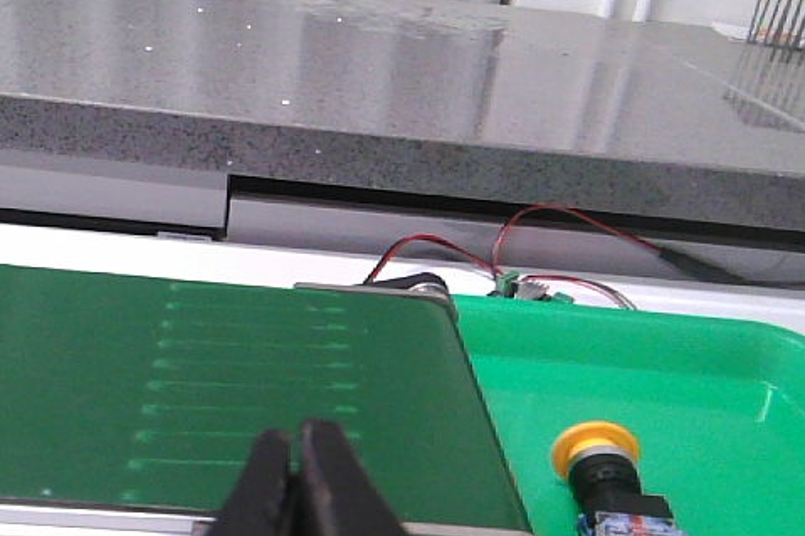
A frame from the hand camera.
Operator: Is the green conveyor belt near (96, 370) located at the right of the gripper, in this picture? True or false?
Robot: False
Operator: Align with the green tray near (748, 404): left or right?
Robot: Right
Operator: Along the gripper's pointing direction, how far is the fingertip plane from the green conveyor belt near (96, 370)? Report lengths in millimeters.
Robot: 186 mm
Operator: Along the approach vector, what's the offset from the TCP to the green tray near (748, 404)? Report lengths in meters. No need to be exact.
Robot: 0.30 m
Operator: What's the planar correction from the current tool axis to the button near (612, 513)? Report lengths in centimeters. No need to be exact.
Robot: Right by 12 cm, then down by 13 cm
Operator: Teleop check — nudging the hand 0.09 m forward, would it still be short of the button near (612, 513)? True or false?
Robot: True
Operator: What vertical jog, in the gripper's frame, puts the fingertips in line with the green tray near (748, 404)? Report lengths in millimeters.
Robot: Down by 159 mm
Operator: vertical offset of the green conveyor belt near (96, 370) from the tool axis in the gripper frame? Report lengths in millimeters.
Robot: Down by 78 mm
